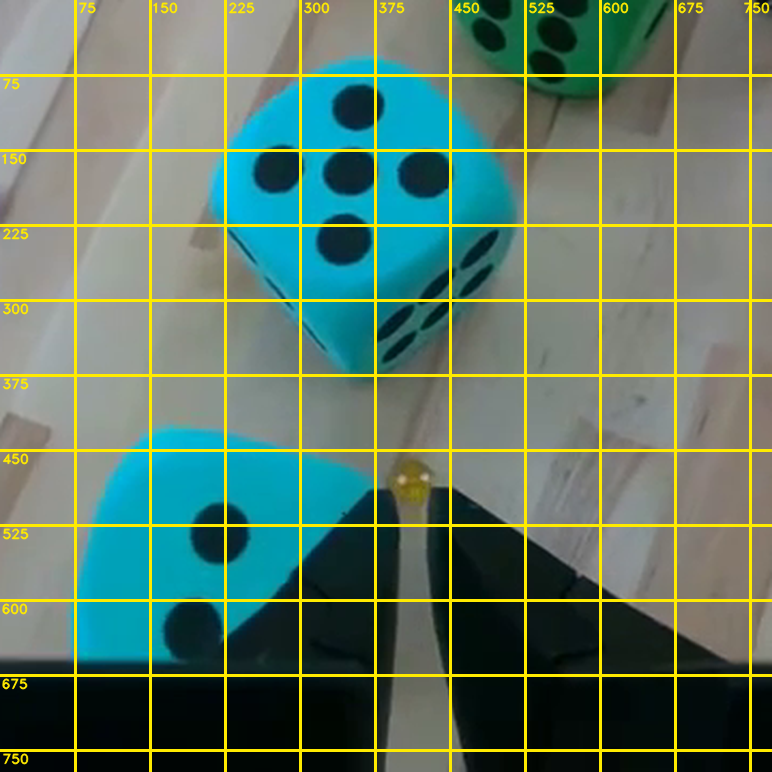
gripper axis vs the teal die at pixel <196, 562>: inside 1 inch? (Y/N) N
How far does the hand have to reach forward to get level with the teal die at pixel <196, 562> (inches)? 2.7 inches along the approach axis.
